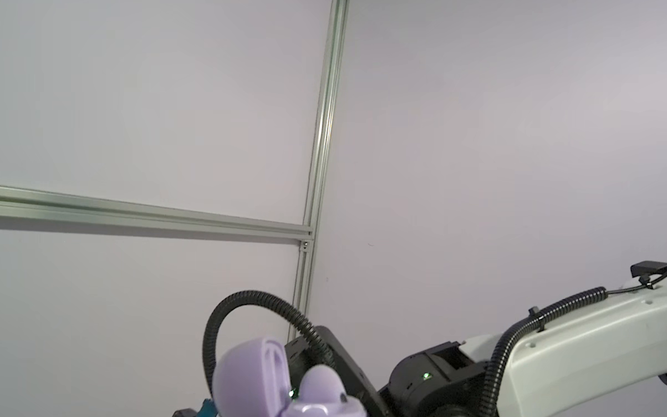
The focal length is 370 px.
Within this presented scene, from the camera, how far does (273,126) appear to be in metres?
0.79

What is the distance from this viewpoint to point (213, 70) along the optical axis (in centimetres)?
64.2

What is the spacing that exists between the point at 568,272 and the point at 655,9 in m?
0.43

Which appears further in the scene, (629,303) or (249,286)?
(249,286)

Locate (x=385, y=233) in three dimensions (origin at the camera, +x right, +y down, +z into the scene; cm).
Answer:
(11.5, 5.5, 85.1)

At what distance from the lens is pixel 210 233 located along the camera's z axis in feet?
2.18

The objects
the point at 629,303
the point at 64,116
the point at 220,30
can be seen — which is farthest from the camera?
the point at 220,30

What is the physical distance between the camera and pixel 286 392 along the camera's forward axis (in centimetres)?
8.9

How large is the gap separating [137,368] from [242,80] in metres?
0.49

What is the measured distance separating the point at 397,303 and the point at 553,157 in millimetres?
404

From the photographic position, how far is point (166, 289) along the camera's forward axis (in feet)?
1.94

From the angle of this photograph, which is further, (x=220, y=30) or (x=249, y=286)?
(x=249, y=286)

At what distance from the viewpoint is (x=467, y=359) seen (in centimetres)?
28.4

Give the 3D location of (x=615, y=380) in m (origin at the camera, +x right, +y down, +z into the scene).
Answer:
(0.206, 0.118, 0.268)

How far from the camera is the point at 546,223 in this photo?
2.325 feet

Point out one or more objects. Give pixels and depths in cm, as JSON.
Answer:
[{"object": "seated earbud", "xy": [324, 378], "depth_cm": 8.8}]

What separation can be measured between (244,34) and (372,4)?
1.186 feet

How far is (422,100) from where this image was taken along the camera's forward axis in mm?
838
